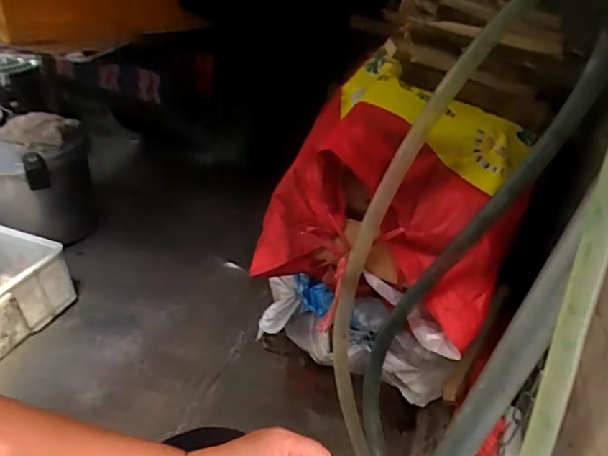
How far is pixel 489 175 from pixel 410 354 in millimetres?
273

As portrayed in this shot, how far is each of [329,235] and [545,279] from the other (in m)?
0.259

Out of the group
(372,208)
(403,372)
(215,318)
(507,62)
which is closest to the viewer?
(372,208)

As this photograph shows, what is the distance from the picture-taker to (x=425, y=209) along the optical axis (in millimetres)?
552

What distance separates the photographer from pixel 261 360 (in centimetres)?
111.1

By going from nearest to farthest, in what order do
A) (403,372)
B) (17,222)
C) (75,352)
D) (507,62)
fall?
1. (507,62)
2. (403,372)
3. (75,352)
4. (17,222)

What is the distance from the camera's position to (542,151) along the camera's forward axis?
41.6 centimetres

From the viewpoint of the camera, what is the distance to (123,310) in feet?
4.300

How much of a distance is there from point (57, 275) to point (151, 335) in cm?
29.2

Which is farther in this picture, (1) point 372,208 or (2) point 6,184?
(2) point 6,184

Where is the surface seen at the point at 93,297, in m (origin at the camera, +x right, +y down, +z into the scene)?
(-0.565, 0.187, 1.353)

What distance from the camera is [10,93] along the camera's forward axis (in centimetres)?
216.0

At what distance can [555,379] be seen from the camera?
346 mm

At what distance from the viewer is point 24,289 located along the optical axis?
4.003ft

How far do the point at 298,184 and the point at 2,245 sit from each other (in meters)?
1.170

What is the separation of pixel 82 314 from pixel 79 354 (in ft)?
0.440

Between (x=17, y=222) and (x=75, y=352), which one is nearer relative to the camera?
(x=75, y=352)

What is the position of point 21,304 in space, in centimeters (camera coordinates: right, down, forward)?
(-69.8, 18.9, 124.4)

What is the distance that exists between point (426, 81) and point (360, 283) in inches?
9.66

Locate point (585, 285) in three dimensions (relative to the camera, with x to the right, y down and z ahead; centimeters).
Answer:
(17.9, 3.7, 32.2)

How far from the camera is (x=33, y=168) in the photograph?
1.452 metres

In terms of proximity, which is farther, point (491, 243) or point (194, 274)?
point (194, 274)

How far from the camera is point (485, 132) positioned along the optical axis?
56.0 cm
